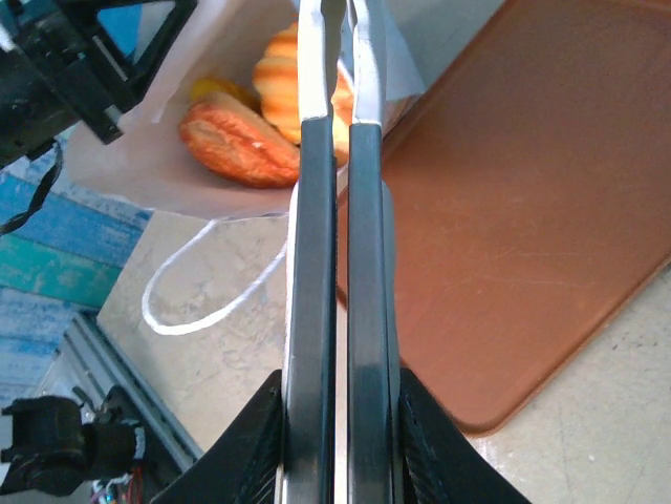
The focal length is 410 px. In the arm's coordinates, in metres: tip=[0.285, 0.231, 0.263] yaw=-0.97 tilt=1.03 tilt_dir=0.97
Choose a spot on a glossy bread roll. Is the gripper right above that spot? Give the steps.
Glossy bread roll: at (224, 133)
Where the gripper would land: (342, 389)
Error right in the picture ≈ -0.172 m
Error up in the picture ≈ 0.225 m
Picture right, in the arm's axes = (cos(yaw), sin(yaw)) = (cos(-0.97), sin(-0.97)) = (0.565, -0.825)
Picture up, in the arm's axes = (-sin(yaw), cos(yaw)) = (0.825, 0.565)
Move = error right × picture right + error up × picture up = -0.172 × (0.565, -0.825) + 0.225 × (0.825, 0.565) = (0.088, 0.269) m
New position = tip + move = (0.285, 0.231) + (0.088, 0.269) = (0.373, 0.500) m
Distance to move = √(0.088² + 0.269²) = 0.283 m
Lined up (within 0.02 m)? 0.283 ≥ 0.02, so no
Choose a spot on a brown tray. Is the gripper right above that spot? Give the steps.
Brown tray: at (527, 170)
Where the gripper would land: (342, 389)
Error right in the picture ≈ 0.036 m
Error up in the picture ≈ 0.202 m
Picture right, in the arm's axes = (cos(yaw), sin(yaw)) = (cos(-0.97), sin(-0.97)) = (0.565, -0.825)
Picture up, in the arm's axes = (-sin(yaw), cos(yaw)) = (0.825, 0.565)
Move = error right × picture right + error up × picture up = 0.036 × (0.565, -0.825) + 0.202 × (0.825, 0.565) = (0.187, 0.084) m
New position = tip + move = (0.285, 0.231) + (0.187, 0.084) = (0.472, 0.315) m
Distance to move = √(0.187² + 0.084²) = 0.205 m
Lined up (within 0.02 m)? 0.205 ≥ 0.02, so no
